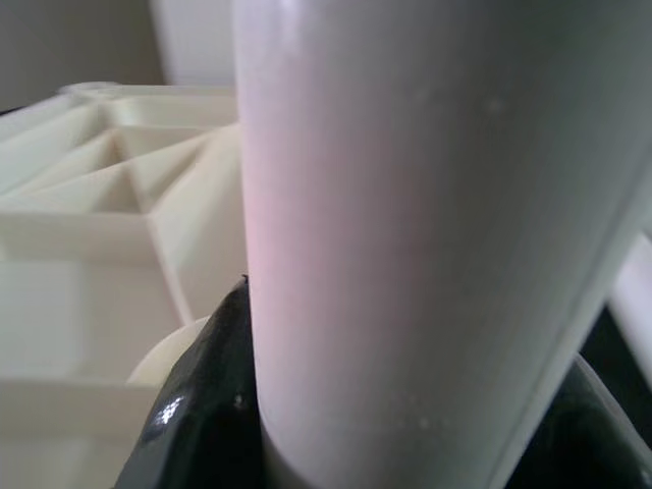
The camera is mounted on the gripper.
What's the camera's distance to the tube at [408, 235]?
4.6 centimetres.
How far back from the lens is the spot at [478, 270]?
4.7 centimetres.
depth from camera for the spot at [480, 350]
5.3 centimetres.
